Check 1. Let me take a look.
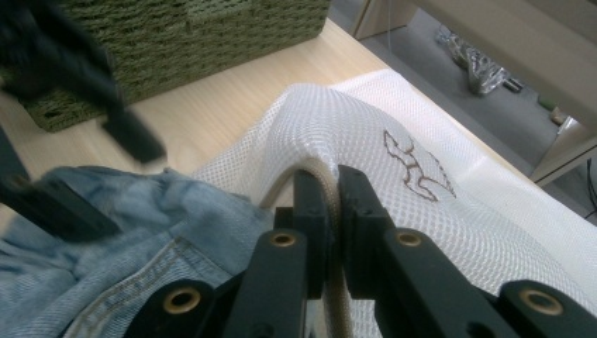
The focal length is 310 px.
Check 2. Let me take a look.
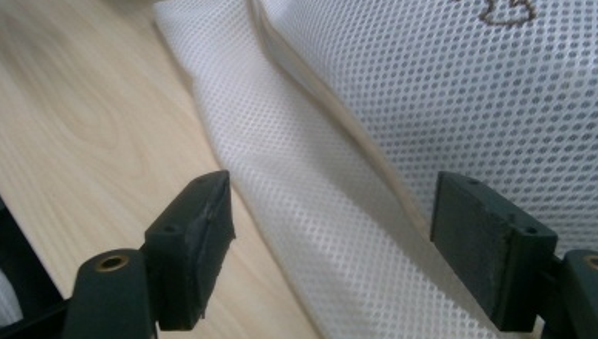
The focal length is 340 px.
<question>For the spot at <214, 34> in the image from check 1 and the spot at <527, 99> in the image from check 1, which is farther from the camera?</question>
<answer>The spot at <527, 99> in the image from check 1 is the more distant one.</answer>
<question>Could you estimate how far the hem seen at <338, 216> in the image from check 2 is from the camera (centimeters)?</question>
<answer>The camera is 17.4 cm from the hem seen at <338, 216> in the image from check 2.</answer>
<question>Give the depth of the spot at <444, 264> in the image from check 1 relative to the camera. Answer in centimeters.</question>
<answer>It's 6.2 cm away.</answer>
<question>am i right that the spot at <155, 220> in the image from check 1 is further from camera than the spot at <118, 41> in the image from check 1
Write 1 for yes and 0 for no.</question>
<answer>0</answer>
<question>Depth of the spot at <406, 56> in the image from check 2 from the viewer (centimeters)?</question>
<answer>Roughly 15.8 cm.</answer>
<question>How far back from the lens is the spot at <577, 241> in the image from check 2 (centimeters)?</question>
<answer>Somewhere near 11.4 cm.</answer>
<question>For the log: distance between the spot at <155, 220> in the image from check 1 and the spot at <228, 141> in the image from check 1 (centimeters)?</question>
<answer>I get 12.2 cm.</answer>
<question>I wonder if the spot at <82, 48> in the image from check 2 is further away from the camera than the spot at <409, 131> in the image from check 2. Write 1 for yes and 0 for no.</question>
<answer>1</answer>
